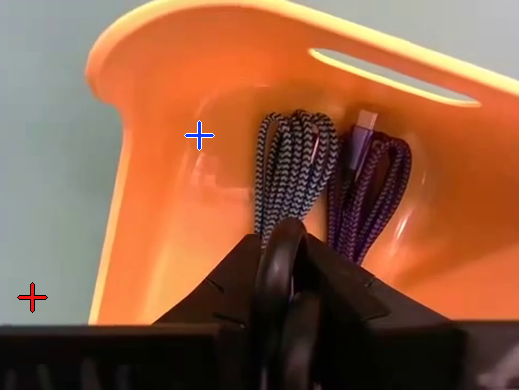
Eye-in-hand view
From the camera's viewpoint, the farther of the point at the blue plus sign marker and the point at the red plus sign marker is the point at the red plus sign marker.
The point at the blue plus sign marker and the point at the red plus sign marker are 5.3 inches apart.
